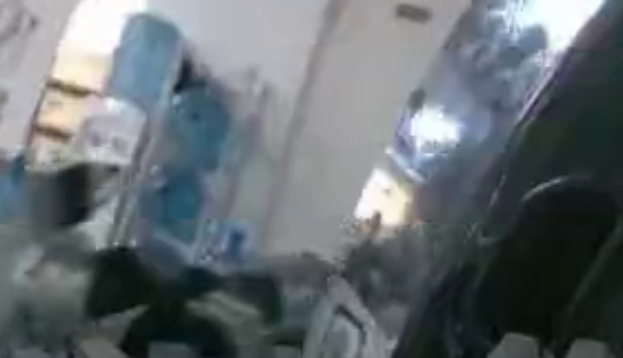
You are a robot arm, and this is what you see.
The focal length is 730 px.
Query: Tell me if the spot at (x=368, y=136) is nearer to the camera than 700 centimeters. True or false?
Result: True.
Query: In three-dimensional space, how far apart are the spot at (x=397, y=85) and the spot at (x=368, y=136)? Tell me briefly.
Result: Straight-line distance, the spot at (x=397, y=85) to the spot at (x=368, y=136): 280 millimeters.
